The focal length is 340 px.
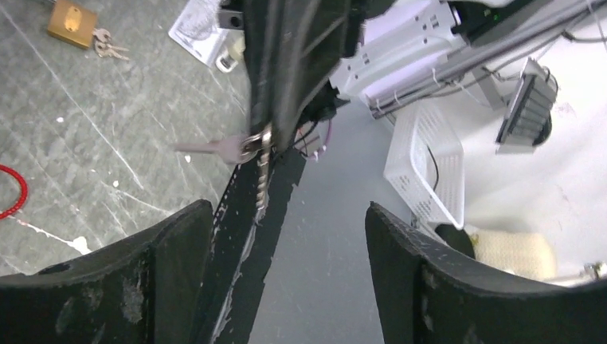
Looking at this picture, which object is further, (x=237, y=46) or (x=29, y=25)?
(x=237, y=46)

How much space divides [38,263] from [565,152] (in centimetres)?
149.1

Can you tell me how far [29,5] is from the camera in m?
0.409

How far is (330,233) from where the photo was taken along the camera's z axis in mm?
665

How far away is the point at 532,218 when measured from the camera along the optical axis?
1.589 meters

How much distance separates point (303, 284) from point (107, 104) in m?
0.400

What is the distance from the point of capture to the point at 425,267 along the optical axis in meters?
0.080

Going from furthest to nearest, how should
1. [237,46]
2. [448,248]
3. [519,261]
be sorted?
[519,261] > [237,46] > [448,248]

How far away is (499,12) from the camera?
404 mm

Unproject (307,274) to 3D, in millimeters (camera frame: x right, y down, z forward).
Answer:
(6, 175, 590)

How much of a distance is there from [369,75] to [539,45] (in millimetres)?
443

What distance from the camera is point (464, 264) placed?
0.273 feet

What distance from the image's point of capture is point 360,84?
0.530m

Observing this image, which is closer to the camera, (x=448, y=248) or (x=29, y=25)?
(x=448, y=248)

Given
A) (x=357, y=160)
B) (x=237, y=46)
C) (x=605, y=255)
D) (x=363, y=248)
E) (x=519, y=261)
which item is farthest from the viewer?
(x=605, y=255)

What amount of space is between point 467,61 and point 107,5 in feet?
2.338

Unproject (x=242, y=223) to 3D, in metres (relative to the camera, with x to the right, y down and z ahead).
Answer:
(-0.094, 0.079, 0.530)

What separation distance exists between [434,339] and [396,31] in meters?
0.488

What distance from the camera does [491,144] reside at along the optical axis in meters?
1.220

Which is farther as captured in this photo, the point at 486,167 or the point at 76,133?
the point at 486,167

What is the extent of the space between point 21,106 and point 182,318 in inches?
15.51

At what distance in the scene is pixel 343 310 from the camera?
0.628 meters

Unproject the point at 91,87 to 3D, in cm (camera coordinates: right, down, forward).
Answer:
(-27.0, -10.8, 43.2)
